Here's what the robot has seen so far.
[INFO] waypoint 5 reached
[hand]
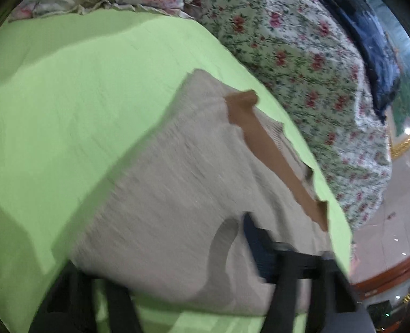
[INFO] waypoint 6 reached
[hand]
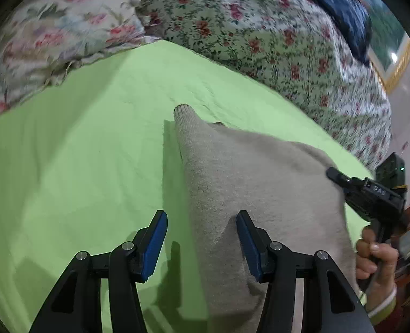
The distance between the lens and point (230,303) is 86 mm.
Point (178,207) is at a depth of 174 mm.
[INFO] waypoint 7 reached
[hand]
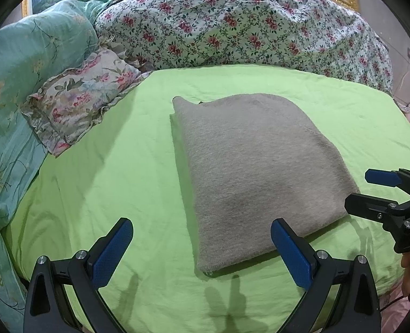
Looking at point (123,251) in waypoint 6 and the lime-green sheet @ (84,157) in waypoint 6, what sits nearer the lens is point (123,251) in waypoint 6.
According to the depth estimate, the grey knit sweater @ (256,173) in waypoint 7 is 180 mm from the camera.
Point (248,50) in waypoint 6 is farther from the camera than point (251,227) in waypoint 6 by 265 mm.
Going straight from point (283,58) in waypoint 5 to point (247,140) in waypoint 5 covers 316 mm.
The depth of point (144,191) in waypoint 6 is 168 mm.
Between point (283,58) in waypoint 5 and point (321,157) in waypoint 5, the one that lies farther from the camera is point (321,157) in waypoint 5.
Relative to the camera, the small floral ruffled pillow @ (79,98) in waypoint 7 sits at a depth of 350 mm.
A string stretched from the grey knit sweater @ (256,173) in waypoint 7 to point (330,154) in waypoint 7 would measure 127 mm.
